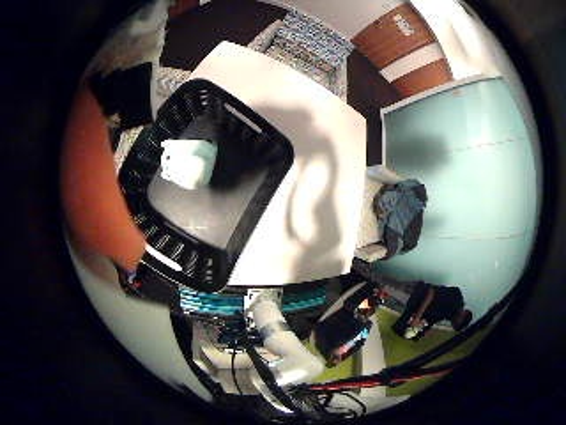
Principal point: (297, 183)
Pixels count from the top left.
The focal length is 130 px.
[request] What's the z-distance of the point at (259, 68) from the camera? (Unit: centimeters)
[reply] Its depth is about 38.7 cm.
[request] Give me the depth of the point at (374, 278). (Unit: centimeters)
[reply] Somewhere near 105.3 cm.
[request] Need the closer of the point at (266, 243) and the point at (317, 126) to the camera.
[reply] Closer: the point at (266, 243)
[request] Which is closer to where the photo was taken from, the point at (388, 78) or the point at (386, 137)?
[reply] I'd say the point at (386, 137).
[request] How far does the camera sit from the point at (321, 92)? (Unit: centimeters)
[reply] About 51.8 cm from the camera.
